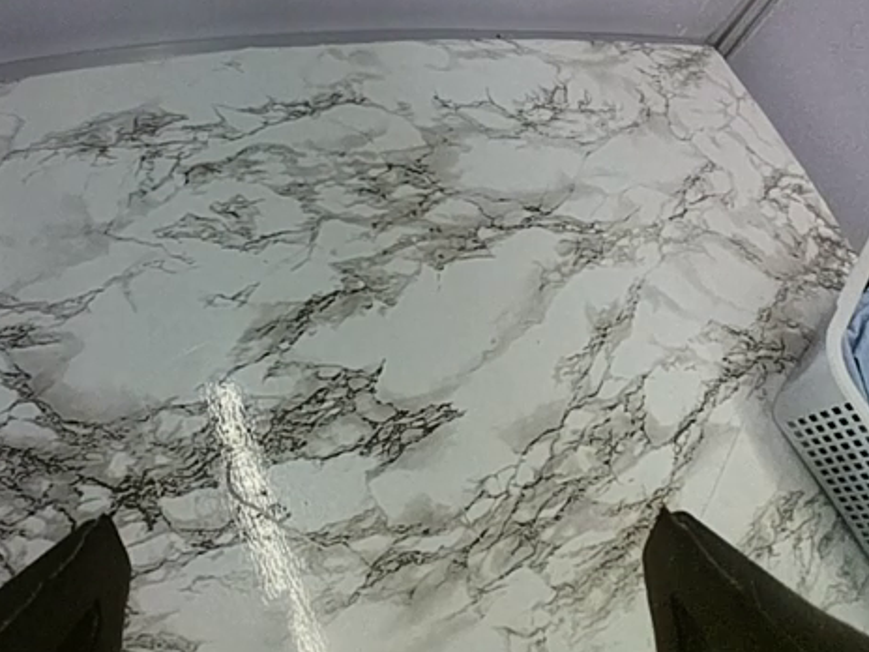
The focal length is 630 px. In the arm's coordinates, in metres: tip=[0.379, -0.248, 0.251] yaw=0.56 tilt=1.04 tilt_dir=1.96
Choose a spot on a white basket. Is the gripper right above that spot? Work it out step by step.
White basket: pixel (824, 416)
Where the gripper would land: (258, 589)
Offset right in the image ≈ 0.375 m
Offset up in the image ≈ 0.082 m
Image right, in the arm's axes = (cos(yaw), sin(yaw)) = (cos(0.56), sin(0.56)) = (0.847, 0.531)
Image up, in the arm's axes = (-sin(yaw), cos(yaw)) = (-0.531, 0.847)
Move = offset right × image right + offset up × image up = 0.375 × (0.847, 0.531) + 0.082 × (-0.531, 0.847) = (0.274, 0.269) m
Target = tip + move = (0.379, -0.248) + (0.274, 0.269) = (0.653, 0.021) m
Length of the move = √(0.274² + 0.269²) = 0.384 m
Lined up (within 0.02 m)? 0.384 ≥ 0.02, so no
